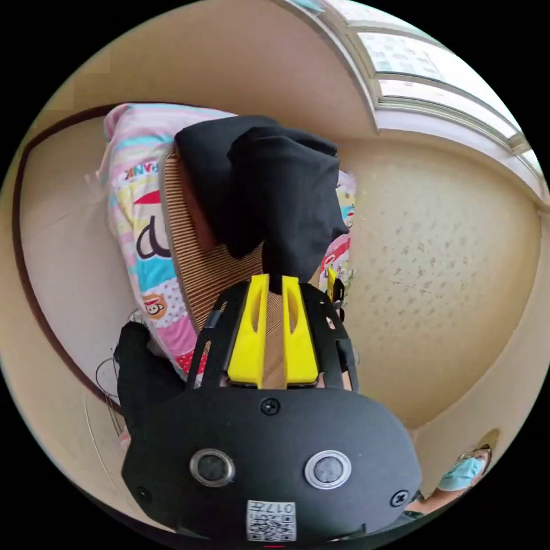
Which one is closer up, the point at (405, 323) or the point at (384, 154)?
point at (384, 154)
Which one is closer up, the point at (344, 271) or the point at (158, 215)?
point at (158, 215)
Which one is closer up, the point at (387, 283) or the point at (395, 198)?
point at (395, 198)
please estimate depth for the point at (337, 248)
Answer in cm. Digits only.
105.3
